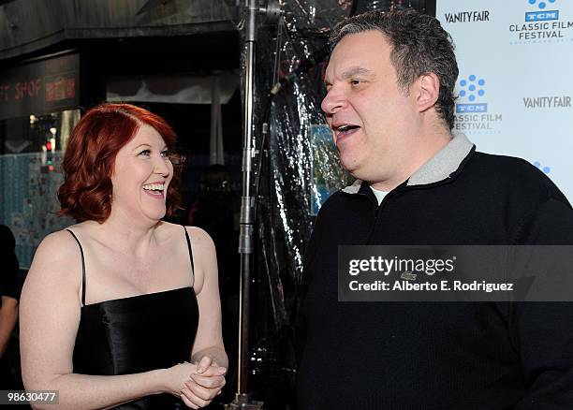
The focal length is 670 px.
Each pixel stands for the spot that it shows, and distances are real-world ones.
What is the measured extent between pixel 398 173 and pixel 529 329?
0.49m

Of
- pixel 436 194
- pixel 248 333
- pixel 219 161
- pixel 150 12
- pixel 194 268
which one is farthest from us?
pixel 219 161

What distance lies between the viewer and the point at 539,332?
1322 millimetres

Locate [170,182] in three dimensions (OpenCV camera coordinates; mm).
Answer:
(-380, -75, 2217)

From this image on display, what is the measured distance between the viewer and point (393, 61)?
1619 mm

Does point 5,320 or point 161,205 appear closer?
point 161,205

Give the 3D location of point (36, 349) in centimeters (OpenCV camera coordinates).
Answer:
(-66, 38, 178)

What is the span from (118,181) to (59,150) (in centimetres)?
298

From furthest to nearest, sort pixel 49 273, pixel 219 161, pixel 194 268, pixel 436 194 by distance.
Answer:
1. pixel 219 161
2. pixel 194 268
3. pixel 49 273
4. pixel 436 194

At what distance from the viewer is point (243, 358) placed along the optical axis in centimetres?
276

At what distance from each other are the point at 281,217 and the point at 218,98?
2328 mm

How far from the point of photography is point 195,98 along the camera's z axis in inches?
209

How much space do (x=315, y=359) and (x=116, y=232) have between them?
2.54 feet

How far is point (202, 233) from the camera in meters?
2.24

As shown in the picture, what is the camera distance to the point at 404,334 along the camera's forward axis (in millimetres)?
1469

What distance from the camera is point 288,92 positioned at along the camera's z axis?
3139 mm

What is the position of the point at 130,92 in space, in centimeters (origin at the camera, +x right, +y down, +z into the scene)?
(-122, -88, 527)

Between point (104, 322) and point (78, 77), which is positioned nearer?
point (104, 322)

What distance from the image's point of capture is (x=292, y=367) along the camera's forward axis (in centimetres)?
316

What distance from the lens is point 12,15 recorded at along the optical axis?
5000mm

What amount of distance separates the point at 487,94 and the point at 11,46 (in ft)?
12.9

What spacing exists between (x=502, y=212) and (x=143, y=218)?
107 centimetres

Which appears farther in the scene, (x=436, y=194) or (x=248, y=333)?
(x=248, y=333)
